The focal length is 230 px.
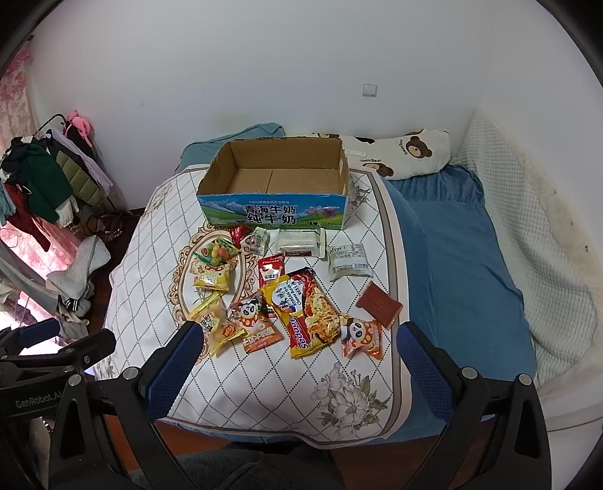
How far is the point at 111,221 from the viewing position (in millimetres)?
1735

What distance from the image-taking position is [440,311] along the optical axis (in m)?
0.692

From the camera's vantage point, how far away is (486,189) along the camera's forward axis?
0.923m

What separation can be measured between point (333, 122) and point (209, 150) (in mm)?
765

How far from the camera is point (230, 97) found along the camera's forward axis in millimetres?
1066

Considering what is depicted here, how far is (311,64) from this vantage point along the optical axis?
891mm

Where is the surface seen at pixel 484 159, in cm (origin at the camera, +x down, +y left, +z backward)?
(-54.3, -100.9, -91.0)

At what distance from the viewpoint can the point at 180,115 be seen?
113.9 cm

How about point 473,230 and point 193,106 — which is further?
point 193,106

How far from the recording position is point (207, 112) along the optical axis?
1141mm

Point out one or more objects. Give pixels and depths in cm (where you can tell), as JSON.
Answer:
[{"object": "white padded wall panel", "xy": [528, 210]}, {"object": "brown flat packet", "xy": [378, 303]}, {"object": "bear-print pillow", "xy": [410, 150], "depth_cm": 104.1}]

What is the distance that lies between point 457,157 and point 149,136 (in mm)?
2114

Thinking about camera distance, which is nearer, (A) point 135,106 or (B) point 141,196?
(A) point 135,106

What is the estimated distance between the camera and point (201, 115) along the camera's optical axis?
3.798 feet

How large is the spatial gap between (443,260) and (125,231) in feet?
8.095

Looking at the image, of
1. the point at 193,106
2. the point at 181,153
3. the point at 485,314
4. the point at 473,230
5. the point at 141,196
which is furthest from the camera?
the point at 141,196

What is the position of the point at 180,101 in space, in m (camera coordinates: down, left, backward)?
(-0.962, 0.749, -1.061)

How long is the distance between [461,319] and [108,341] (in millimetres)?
924
